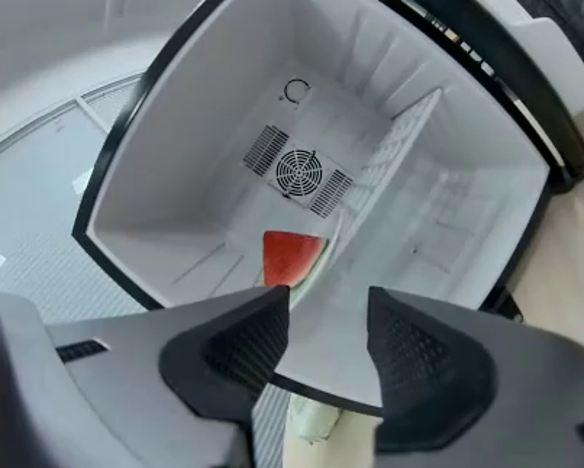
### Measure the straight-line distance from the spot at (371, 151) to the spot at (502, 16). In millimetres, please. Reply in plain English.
The spot at (502, 16) lies at a distance from the spot at (371, 151) of about 288 mm.

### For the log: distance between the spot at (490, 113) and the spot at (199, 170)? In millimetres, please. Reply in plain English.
The distance from the spot at (490, 113) to the spot at (199, 170) is 413 mm.

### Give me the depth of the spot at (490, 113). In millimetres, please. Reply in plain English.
The estimated depth of the spot at (490, 113) from the camera is 155 mm.

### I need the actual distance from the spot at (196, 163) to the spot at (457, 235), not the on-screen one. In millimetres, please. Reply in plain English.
A straight line from the spot at (196, 163) to the spot at (457, 235) would be 415 mm long.

